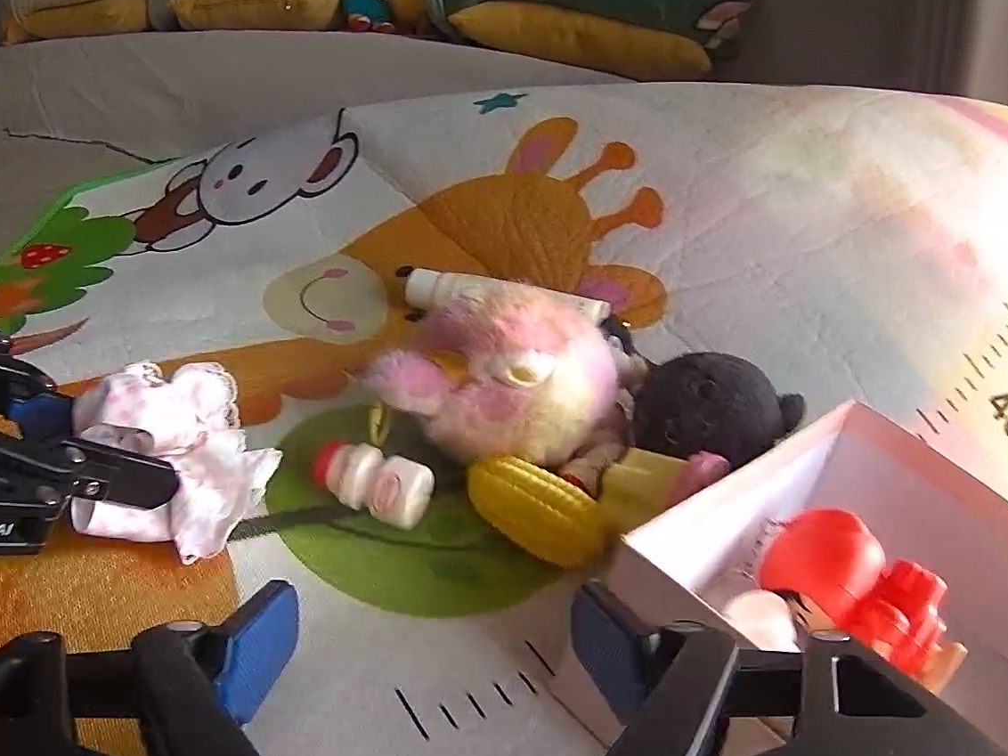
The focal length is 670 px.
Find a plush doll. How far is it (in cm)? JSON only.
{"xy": [509, 371], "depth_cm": 24.5}
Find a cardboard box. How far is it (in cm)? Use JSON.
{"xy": [939, 520], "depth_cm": 24.1}
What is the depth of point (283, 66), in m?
1.124
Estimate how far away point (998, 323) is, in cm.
29.5
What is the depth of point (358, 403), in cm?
33.4
